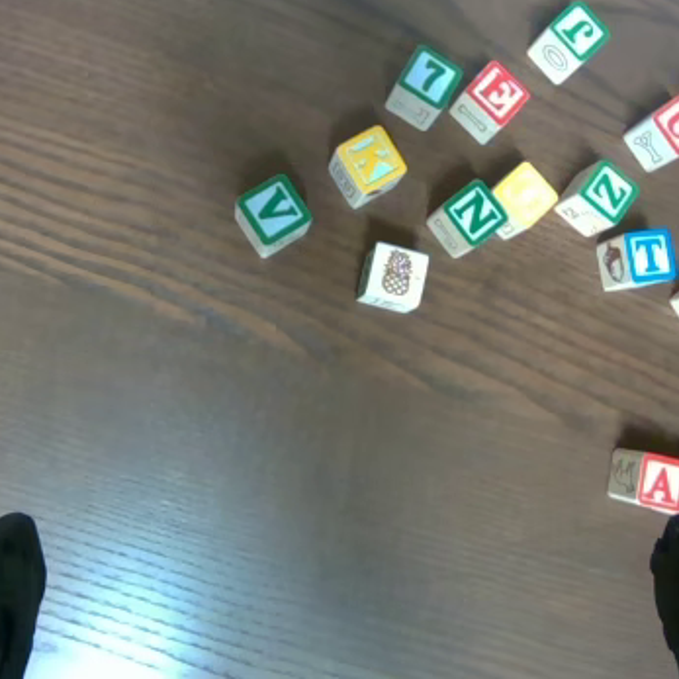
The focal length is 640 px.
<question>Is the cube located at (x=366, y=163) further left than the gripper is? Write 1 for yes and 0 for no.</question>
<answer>0</answer>
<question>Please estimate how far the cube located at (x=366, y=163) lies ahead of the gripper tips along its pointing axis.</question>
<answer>28.0 cm.</answer>
